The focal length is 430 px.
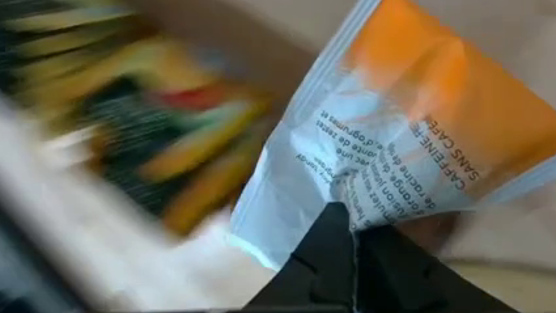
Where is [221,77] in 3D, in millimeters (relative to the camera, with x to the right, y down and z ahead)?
(-24, -34, 187)

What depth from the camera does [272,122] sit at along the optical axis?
184 mm

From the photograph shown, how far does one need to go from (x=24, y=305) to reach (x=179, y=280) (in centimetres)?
242.1

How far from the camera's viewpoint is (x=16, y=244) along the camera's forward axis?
0.39 meters

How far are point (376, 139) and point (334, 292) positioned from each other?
0.05m

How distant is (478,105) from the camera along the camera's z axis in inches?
3.63

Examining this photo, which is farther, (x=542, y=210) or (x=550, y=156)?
(x=542, y=210)

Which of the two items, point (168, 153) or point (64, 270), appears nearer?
point (168, 153)

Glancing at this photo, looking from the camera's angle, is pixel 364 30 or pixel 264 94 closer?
pixel 364 30

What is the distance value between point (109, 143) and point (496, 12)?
0.572 feet

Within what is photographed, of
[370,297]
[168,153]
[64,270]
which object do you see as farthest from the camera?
[64,270]

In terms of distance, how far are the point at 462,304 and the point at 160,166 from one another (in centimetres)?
14.9

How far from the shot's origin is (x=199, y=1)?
0.704 ft

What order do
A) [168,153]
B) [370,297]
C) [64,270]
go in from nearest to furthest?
[370,297] → [168,153] → [64,270]

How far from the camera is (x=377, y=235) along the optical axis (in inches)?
3.37

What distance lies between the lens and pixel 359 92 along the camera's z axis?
0.10 meters

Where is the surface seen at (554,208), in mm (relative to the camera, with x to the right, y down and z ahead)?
(125, 24, 180)

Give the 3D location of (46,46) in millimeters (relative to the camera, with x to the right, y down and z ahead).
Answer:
(-99, -47, 190)

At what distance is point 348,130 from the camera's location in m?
0.10

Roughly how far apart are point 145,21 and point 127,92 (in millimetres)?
36

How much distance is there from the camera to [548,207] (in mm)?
181

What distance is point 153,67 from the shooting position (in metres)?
0.19

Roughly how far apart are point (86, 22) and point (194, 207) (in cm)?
9.2
